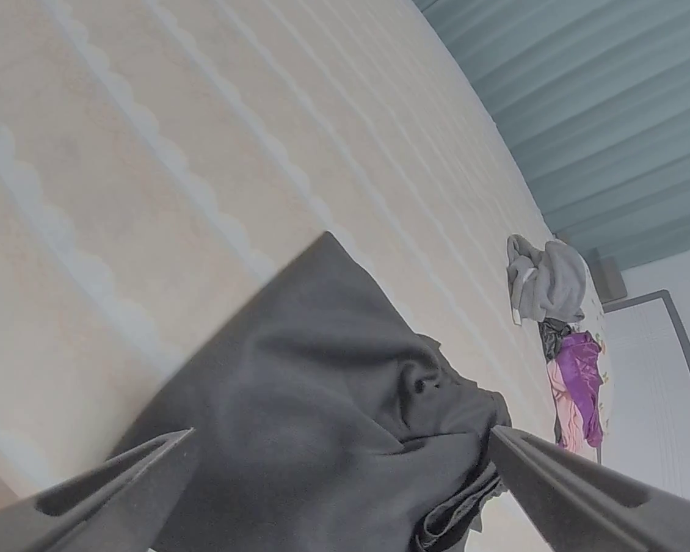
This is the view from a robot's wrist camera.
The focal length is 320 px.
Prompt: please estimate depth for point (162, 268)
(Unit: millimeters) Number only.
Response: 145

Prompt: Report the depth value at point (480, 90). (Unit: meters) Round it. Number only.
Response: 1.31

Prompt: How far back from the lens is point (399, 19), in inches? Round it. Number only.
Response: 26

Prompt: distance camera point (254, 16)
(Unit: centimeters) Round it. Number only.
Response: 26

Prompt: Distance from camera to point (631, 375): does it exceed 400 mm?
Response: Yes

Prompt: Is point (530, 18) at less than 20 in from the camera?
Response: No

